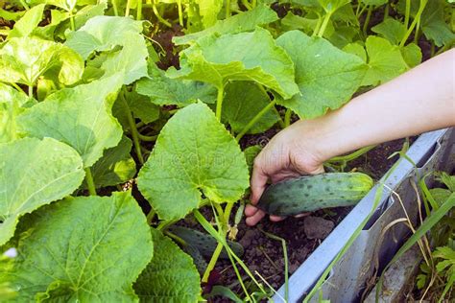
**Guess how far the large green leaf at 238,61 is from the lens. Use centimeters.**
Approximately 96 cm.

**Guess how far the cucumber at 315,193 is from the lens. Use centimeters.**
Approximately 112 cm.

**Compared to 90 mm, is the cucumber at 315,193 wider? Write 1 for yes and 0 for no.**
0

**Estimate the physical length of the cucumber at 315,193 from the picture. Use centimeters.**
Roughly 15 cm.

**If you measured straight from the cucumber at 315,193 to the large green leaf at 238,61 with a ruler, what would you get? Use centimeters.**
My estimate is 23 cm.

